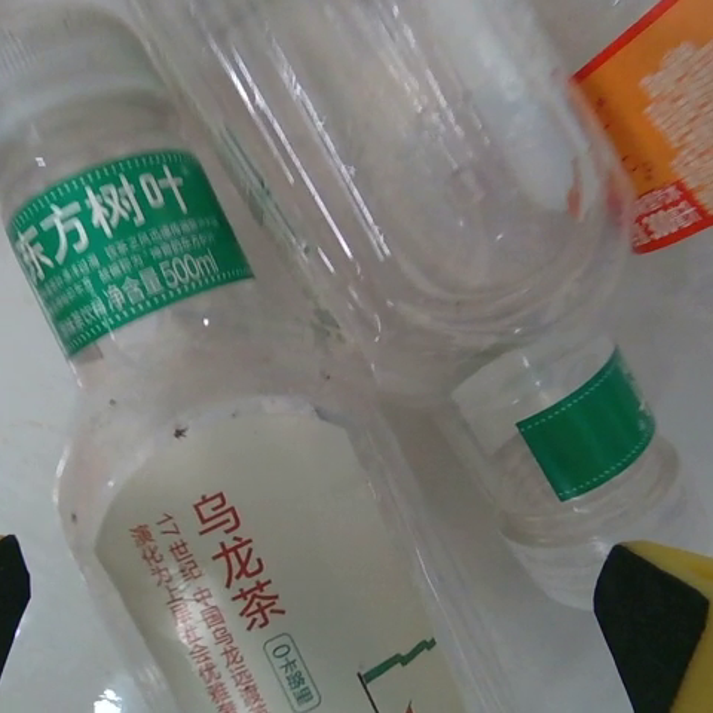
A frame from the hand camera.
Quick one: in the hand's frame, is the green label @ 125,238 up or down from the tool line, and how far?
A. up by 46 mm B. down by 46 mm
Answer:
A.
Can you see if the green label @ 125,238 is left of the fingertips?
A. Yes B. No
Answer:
A.
